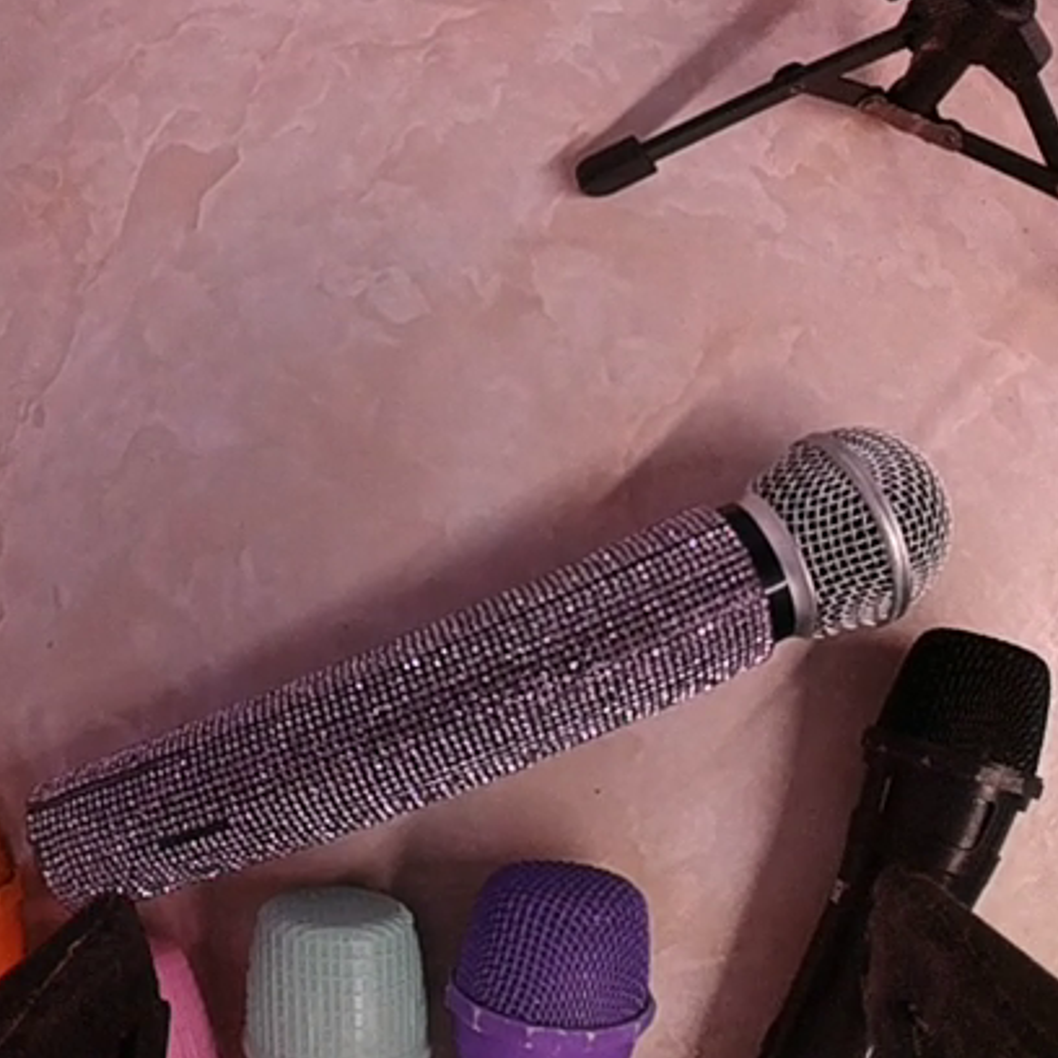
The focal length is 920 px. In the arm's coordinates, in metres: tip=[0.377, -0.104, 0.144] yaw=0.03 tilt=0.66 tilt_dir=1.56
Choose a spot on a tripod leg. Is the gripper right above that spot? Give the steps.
Tripod leg: pixel (628, 162)
Where the gripper would land: (494, 792)
Error right in the picture: about 0.042 m
Error up in the picture: about 0.172 m
Picture right, in the arm's axes = (cos(yaw), sin(yaw)) = (cos(0.03), sin(0.03)) = (1.000, 0.030)
Picture up, in the arm's axes = (-sin(yaw), cos(yaw)) = (-0.030, 1.000)
Move = error right * picture right + error up * picture up = 0.042 * (1.000, 0.030) + 0.172 * (-0.030, 1.000) = (0.037, 0.173) m
New position = tip + move = (0.377, -0.104) + (0.037, 0.173) = (0.414, 0.069) m
Length of the move = sqrt(0.037^2 + 0.173^2) = 0.177 m
Lined up (within 0.02 m)? 0.177 >= 0.02, so no
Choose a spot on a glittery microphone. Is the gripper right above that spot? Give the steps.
Glittery microphone: pixel (836, 540)
Where the gripper would land: (494, 792)
Error right in the picture: about 0.077 m
Error up in the picture: about 0.057 m
Picture right, in the arm's axes = (cos(yaw), sin(yaw)) = (cos(0.03), sin(0.03)) = (1.000, 0.030)
Picture up, in the arm's axes = (-sin(yaw), cos(yaw)) = (-0.030, 1.000)
Move = error right * picture right + error up * picture up = 0.077 * (1.000, 0.030) + 0.057 * (-0.030, 1.000) = (0.075, 0.059) m
New position = tip + move = (0.377, -0.104) + (0.075, 0.059) = (0.452, -0.045) m
Length of the move = sqrt(0.075^2 + 0.059^2) = 0.095 m
Lined up (within 0.02 m)? 0.095 >= 0.02, so no
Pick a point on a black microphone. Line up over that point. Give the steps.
Black microphone: pixel (955, 740)
Where the gripper would land: (494, 792)
Error right in the picture: about 0.107 m
Error up in the picture: about 0.009 m
Picture right, in the arm's axes = (cos(yaw), sin(yaw)) = (cos(0.03), sin(0.03)) = (1.000, 0.030)
Picture up, in the arm's axes = (-sin(yaw), cos(yaw)) = (-0.030, 1.000)
Move = error right * picture right + error up * picture up = 0.107 * (1.000, 0.030) + 0.009 * (-0.030, 1.000) = (0.107, 0.012) m
New position = tip + move = (0.377, -0.104) + (0.107, 0.012) = (0.484, -0.092) m
Length of the move = sqrt(0.107^2 + 0.012^2) = 0.108 m
Lined up before the move (within 0.02 m)? 0.108 >= 0.02, so no
